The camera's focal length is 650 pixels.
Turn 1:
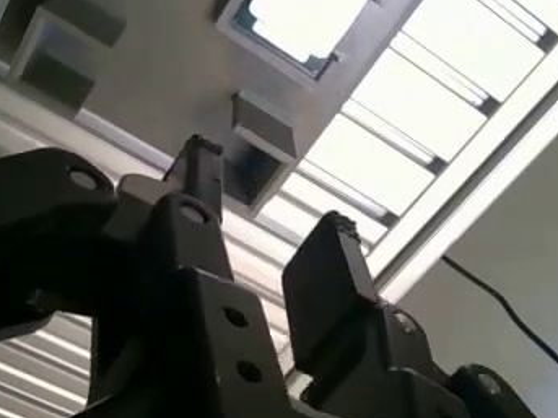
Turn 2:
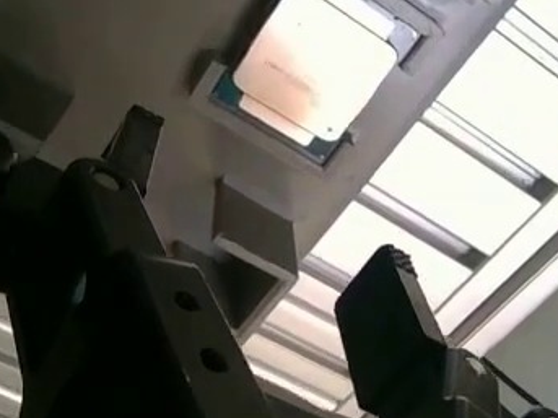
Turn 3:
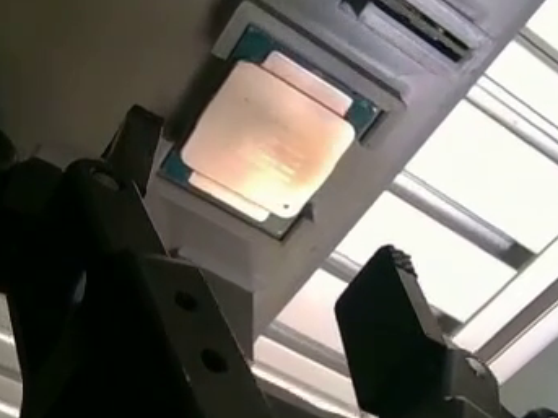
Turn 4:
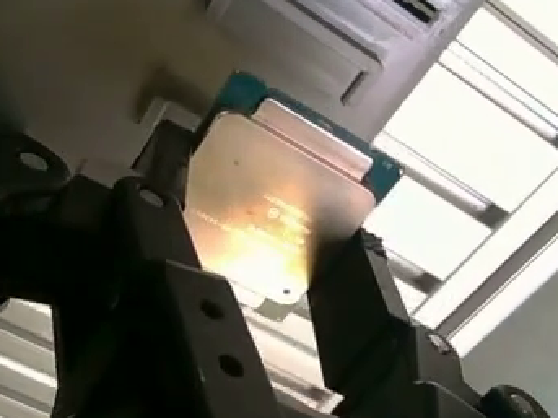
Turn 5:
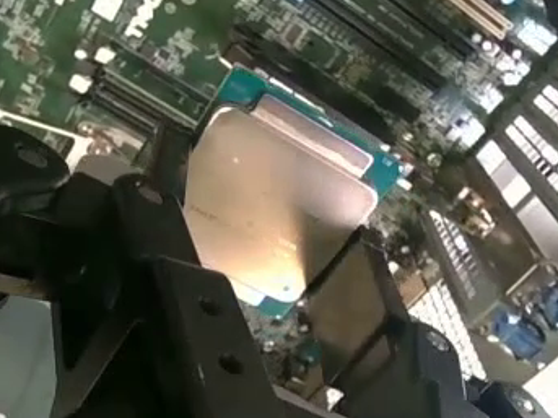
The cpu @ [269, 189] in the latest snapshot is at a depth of 14.1 cm.
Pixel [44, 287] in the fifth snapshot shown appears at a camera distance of 10.3 cm.
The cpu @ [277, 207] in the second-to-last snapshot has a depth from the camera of 14.0 cm.
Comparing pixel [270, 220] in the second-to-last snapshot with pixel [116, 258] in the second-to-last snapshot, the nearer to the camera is pixel [116, 258] in the second-to-last snapshot.
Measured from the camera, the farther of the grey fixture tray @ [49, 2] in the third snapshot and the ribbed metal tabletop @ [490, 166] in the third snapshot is the ribbed metal tabletop.
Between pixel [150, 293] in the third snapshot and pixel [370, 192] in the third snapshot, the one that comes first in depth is pixel [150, 293] in the third snapshot.
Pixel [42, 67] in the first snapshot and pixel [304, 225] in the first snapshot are 16.1 cm apart.
